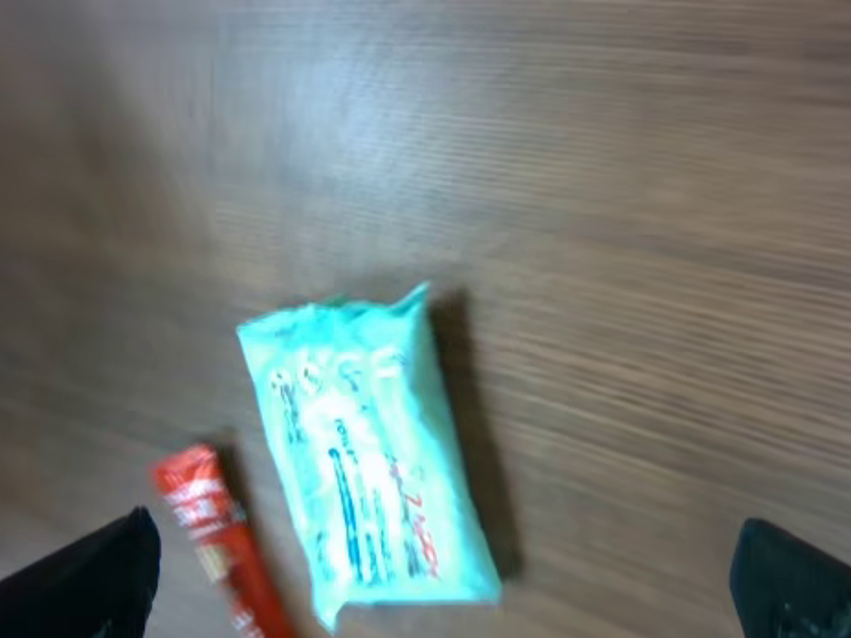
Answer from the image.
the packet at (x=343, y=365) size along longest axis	11.0 centimetres
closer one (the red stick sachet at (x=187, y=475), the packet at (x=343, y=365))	the packet
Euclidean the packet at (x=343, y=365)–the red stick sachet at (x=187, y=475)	11.0 centimetres
